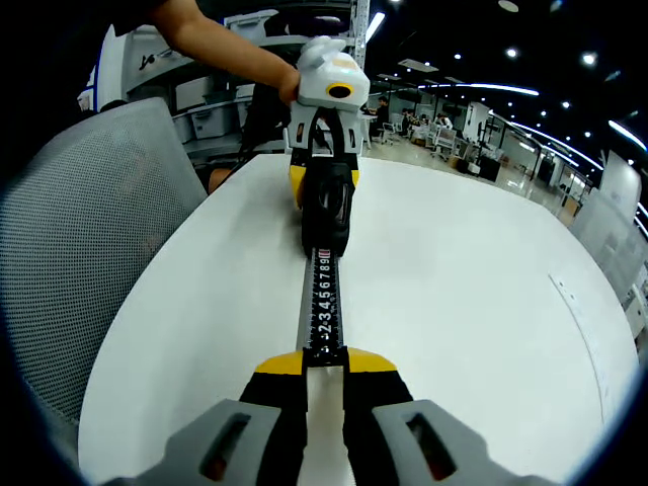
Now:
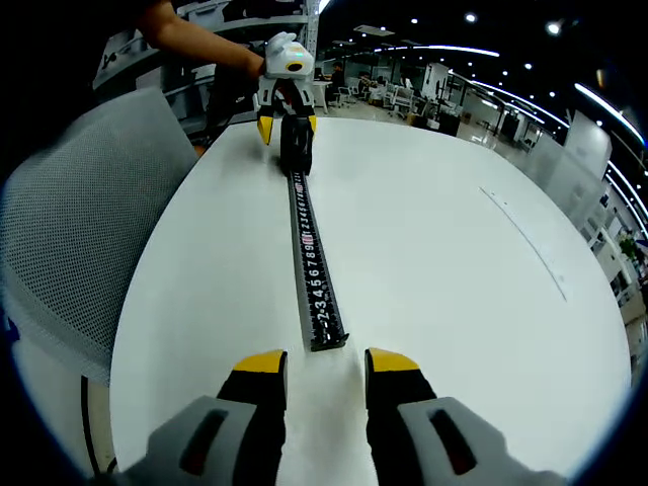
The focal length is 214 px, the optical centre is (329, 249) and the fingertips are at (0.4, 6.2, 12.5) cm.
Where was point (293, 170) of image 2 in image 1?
[318, 247]
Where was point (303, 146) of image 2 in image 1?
[336, 210]
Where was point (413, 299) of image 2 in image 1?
out of view
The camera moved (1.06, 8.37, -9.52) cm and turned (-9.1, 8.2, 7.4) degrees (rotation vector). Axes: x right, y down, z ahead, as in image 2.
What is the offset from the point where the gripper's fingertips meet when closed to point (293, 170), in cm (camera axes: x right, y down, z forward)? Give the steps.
In image 1: (318, 247)
Lens distortion: too large to triangulate
Depth by eye: about 29.4 cm
Right of the camera: about -5.3 cm
Down from the camera: about -11.5 cm
Offset = (right, down, depth) - fingertips = (-5.3, -11.5, 29.4) - (0.4, 6.2, 12.5) = (-5.7, -17.7, 16.9) cm
Between the fingers? no
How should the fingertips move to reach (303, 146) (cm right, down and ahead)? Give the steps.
In image 1: (336, 210)
Lens distortion: too large to triangulate
Depth by eye: about 27.8 cm
Right of the camera: about -3.7 cm
Down from the camera: about -14.7 cm
Offset = (right, down, depth) - fingertips = (-3.7, -14.7, 27.8) - (0.4, 6.2, 12.5) = (-4.1, -20.9, 15.3) cm
Between the fingers? no
